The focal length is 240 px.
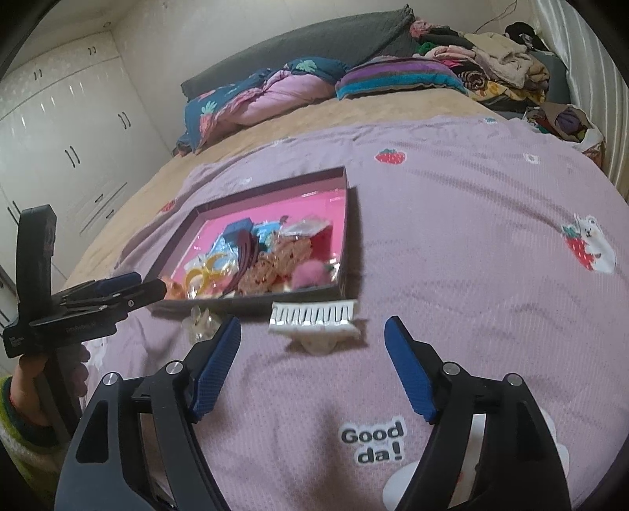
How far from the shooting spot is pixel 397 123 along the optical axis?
0.528 meters

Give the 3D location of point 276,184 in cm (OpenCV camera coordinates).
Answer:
(-5.9, -12.3, 38.5)

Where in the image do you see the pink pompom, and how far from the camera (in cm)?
(309,273), 22.1 cm

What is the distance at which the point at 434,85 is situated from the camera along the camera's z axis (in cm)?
79.2

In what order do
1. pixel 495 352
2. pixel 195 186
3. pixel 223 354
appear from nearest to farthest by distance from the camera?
1. pixel 223 354
2. pixel 495 352
3. pixel 195 186

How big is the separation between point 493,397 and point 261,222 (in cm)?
36.1

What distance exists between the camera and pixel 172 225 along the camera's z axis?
0.477 meters

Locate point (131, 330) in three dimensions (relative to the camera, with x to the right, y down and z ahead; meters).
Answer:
(-0.288, 0.115, 0.290)

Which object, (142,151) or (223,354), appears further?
(142,151)

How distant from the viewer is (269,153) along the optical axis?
1.963ft

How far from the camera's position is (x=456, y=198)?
0.875 feet

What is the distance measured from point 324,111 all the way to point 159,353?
1.008 metres

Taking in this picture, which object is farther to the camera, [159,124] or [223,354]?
[159,124]

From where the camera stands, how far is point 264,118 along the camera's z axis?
44.97 inches

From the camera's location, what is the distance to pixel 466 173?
29.3 centimetres

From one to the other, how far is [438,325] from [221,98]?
144.6 cm

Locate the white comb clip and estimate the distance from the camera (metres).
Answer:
[315, 315], 0.187 metres

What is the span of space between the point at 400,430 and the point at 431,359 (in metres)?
0.098

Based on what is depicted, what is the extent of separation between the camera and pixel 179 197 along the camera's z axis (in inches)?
22.59
